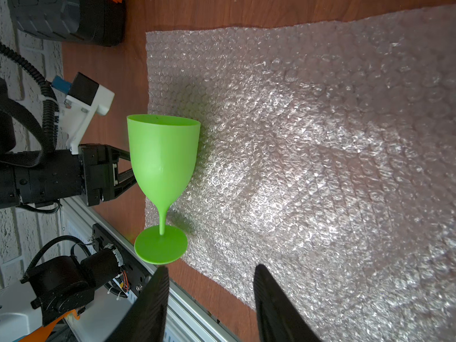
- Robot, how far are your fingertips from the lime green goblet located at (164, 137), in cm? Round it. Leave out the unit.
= 13
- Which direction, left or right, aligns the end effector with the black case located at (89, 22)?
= left
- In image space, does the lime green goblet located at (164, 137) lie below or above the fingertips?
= Above
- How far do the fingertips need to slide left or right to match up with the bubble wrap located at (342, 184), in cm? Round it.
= right: 11
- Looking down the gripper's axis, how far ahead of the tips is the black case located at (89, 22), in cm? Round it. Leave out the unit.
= 26
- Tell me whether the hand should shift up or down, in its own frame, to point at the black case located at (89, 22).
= up
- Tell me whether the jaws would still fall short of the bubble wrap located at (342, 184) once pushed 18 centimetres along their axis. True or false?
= False
